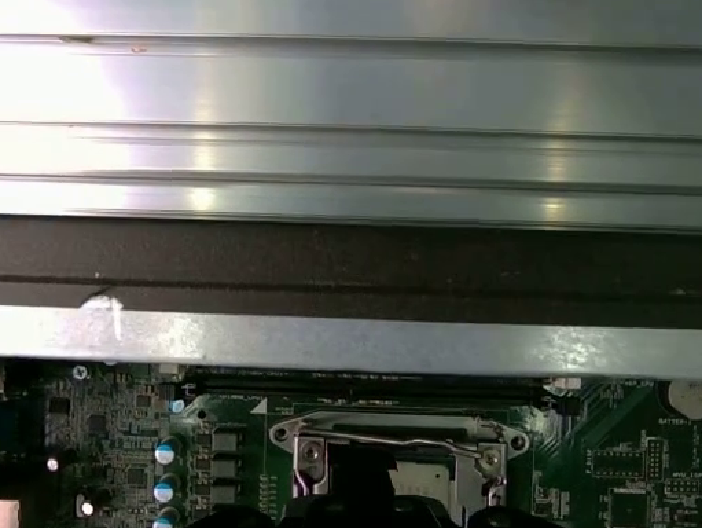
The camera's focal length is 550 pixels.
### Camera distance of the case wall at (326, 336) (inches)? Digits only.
2.7

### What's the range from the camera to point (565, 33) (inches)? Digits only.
9.6

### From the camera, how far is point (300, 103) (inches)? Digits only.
9.4

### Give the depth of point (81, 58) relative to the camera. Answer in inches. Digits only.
9.2

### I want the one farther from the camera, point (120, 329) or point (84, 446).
point (84, 446)

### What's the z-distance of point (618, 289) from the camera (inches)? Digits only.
2.7

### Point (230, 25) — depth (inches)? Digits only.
9.4

